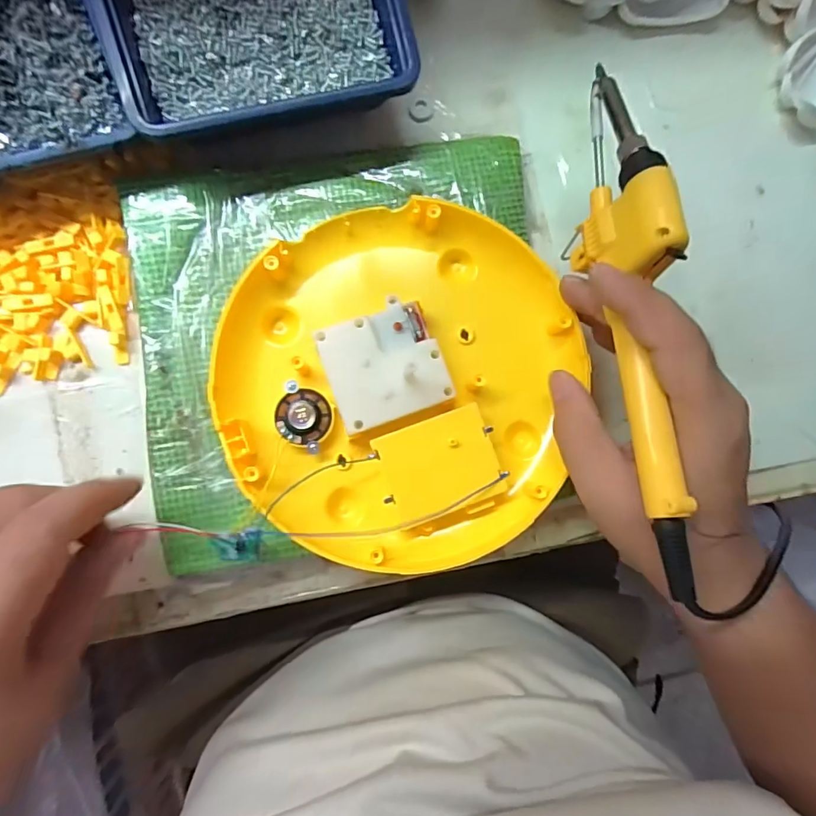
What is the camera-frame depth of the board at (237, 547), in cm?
22.4
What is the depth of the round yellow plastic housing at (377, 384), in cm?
24.2
